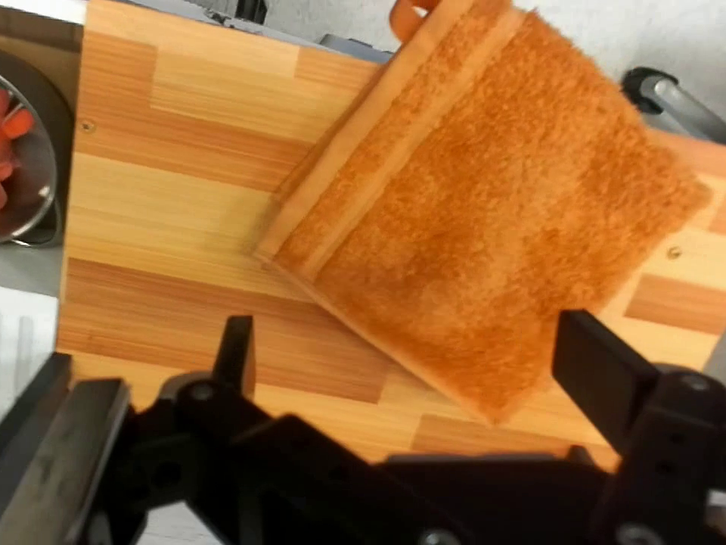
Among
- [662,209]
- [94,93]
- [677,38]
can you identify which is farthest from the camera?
[677,38]

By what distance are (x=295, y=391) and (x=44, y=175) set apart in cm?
21.5

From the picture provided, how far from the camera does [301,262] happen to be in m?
0.29

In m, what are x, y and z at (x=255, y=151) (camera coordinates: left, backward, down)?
(0.057, -0.292, -0.065)

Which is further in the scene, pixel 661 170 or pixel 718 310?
pixel 718 310

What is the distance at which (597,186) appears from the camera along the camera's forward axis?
0.30 m

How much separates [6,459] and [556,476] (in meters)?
0.26

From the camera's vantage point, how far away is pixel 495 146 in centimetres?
28.8

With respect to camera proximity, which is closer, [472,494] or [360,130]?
[472,494]

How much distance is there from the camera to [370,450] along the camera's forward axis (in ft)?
1.21

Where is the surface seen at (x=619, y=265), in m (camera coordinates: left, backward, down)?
(-0.140, -0.319, -0.004)

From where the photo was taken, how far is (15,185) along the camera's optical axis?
350mm

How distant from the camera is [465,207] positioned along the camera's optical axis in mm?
297

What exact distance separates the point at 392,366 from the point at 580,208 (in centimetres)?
14.1

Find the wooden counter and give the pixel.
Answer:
(158,226)

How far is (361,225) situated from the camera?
29.5 centimetres

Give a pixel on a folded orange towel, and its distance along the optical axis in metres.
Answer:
(475, 226), 0.300 metres

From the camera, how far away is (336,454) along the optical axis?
88 millimetres

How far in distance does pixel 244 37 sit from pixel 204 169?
2.76 inches
